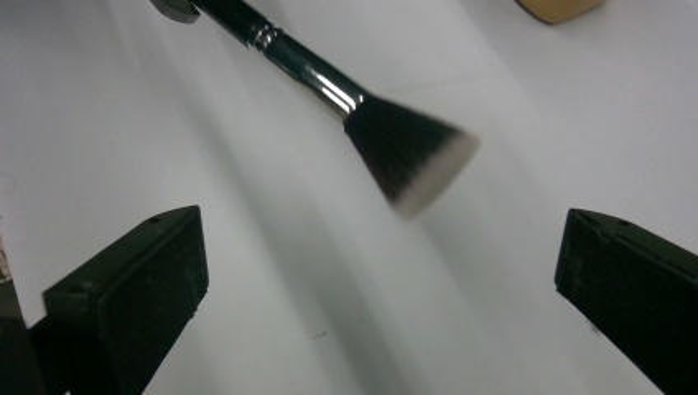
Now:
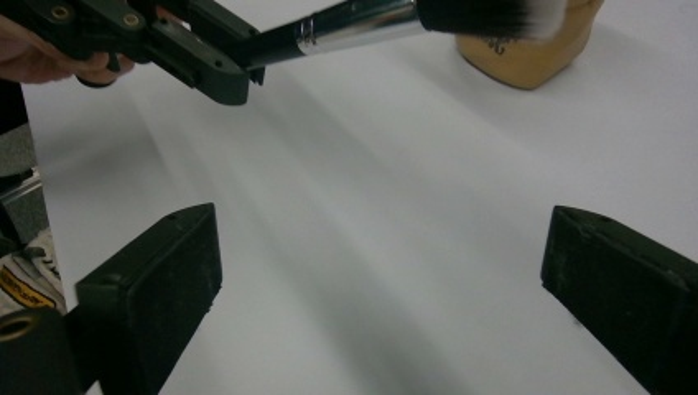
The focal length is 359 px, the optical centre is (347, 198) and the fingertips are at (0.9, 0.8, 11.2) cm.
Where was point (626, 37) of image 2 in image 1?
out of view
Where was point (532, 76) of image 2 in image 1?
[557, 11]
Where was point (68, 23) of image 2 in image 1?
out of view
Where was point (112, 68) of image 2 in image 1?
out of view
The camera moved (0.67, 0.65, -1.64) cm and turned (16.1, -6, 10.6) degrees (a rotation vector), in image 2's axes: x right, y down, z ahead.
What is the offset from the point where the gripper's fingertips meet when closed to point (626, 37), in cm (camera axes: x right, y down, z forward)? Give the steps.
In image 1: out of view, so can't triangulate
Depth by eye ~ 25.3 cm
Right of the camera ~ 19.9 cm
Down from the camera ~ -11.5 cm
Offset = (right, down, depth) - fingertips = (19.9, -11.5, 25.3) - (0.9, 0.8, 11.2) = (19.0, -12.3, 14.1) cm
Is that point where the fingertips would close? no
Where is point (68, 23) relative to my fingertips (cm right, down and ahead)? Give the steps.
In image 1: out of view, so can't triangulate
Depth by eye ~ 13.1 cm
Right of the camera = (x - centre x) * depth / focal length = (68 - 347) * 13.1 / 359 = -10.2 cm
Down from the camera = (y - centre y) * depth / focal length = (23 - 198) * 13.1 / 359 = -6.4 cm
Offset = (right, down, depth) - fingertips = (-10.2, -6.4, 13.1) - (0.9, 0.8, 11.2) = (-11.1, -7.2, 1.9) cm
Is that point where the fingertips would close? no
